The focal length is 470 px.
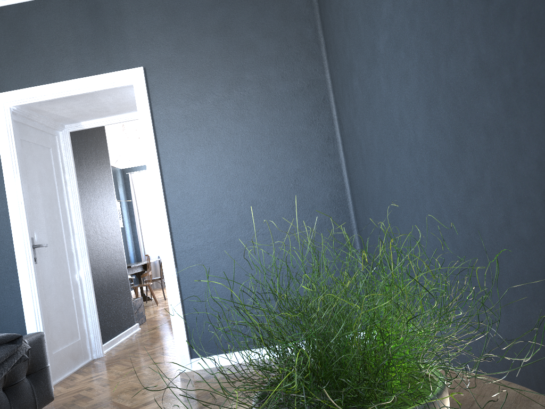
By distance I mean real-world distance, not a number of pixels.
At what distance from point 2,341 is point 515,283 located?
89.8 inches

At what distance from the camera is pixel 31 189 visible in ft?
12.7

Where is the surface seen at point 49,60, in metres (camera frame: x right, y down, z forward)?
(-1.70, -1.15, 3.58)

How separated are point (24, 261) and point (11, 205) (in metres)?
0.43

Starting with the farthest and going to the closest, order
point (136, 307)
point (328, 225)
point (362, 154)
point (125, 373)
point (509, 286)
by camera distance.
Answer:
point (136, 307)
point (125, 373)
point (328, 225)
point (362, 154)
point (509, 286)

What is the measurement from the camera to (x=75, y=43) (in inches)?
141

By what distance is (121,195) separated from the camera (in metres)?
11.0

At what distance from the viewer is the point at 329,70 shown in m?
3.48

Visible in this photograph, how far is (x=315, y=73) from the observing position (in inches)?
137

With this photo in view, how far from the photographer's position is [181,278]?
3.49m

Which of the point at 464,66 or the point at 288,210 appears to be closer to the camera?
the point at 464,66

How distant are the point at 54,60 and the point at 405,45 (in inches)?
118

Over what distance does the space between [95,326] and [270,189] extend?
7.51 feet

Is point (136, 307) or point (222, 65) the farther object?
point (136, 307)

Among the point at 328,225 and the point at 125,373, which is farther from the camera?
the point at 125,373

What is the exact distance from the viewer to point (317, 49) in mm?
3495

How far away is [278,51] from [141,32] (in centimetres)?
104

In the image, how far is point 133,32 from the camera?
3.56 meters

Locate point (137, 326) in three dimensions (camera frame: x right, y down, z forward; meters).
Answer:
(-1.60, 1.35, 5.59)

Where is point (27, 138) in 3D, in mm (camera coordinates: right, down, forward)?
(-2047, -612, 3942)

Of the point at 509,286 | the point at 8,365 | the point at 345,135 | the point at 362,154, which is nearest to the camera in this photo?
the point at 509,286

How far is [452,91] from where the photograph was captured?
1.20m

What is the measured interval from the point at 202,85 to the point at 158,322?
349 centimetres
